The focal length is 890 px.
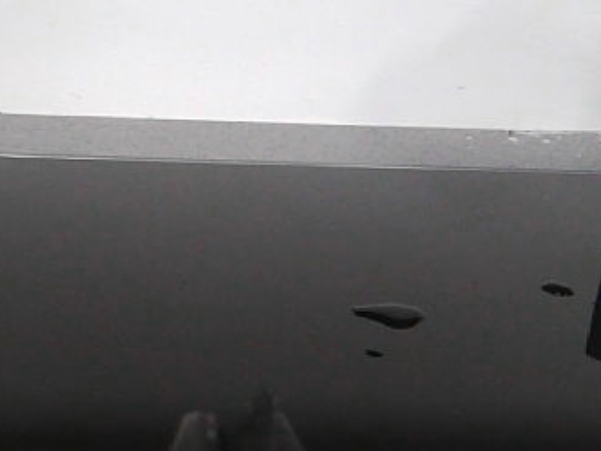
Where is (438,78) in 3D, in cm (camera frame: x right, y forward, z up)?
(8.4, 55.6, 9.0)

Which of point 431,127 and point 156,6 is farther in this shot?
point 431,127

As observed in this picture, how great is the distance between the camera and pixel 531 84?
56.2 cm

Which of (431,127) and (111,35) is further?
(431,127)

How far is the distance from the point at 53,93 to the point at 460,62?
249 millimetres

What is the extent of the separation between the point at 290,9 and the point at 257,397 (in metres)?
0.309

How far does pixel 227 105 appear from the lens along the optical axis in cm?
55.2

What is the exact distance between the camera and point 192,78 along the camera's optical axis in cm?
54.3

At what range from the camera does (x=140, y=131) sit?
0.525 metres

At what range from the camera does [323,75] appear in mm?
549

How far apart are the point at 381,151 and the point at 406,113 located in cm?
5.3

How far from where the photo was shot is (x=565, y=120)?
22.59 inches

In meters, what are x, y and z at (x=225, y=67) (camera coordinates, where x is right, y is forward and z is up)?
(-0.046, 0.542, 0.096)

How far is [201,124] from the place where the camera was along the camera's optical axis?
549 mm

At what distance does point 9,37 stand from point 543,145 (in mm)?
330

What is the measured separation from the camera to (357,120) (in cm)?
56.3
